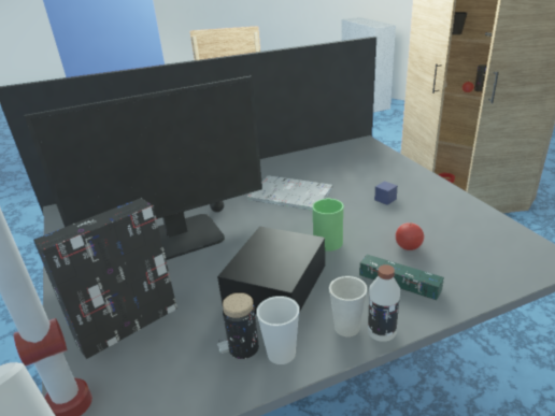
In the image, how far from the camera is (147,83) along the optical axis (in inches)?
58.46

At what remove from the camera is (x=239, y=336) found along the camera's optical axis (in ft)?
2.87

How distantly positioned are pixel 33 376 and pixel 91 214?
36.25 inches

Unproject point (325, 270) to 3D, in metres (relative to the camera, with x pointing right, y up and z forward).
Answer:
(0.118, -0.154, 1.142)

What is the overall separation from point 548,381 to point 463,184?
1.45 m

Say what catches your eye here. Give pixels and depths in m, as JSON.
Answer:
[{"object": "jar", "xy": [240, 326], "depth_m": 0.862}, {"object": "bottle", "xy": [383, 305], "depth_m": 0.879}, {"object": "cube", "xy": [385, 192], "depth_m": 1.384}, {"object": "book", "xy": [290, 192], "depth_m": 1.481}]

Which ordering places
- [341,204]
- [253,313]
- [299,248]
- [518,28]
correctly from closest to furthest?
[253,313] < [299,248] < [341,204] < [518,28]

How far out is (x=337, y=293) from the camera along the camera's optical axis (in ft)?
3.12

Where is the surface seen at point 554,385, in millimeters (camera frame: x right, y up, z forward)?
(937, -600, 1509)

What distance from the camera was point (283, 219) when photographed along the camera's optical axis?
1364mm

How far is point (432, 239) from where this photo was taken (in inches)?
48.32

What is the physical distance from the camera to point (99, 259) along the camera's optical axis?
887 mm

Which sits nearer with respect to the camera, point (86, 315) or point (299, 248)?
point (86, 315)

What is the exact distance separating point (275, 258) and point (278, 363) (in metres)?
0.25

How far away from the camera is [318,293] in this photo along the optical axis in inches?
41.97

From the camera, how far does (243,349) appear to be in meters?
0.89

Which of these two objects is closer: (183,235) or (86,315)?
(86,315)

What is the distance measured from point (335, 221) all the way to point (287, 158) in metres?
0.62
